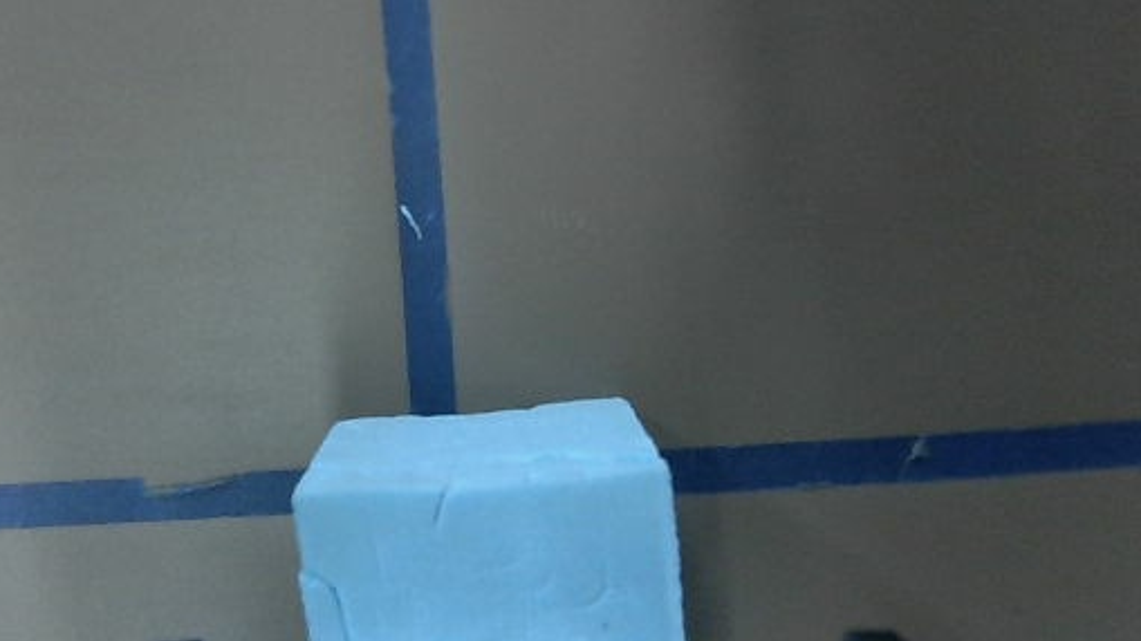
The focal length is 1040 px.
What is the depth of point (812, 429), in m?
0.22
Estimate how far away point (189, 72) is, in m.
0.22
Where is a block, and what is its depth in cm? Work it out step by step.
Position in the image: (492, 552)
Endpoints: (309, 637), (680, 607)
Size in the image = sqrt((680 - 309)^2 + (637 - 607)^2) = 372 px
Physical size ≈ 5.8 cm
Distance = focal length * physical size / size in the image = 1040 * 5.8 / 372 = 16.2 cm
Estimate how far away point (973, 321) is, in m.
0.22
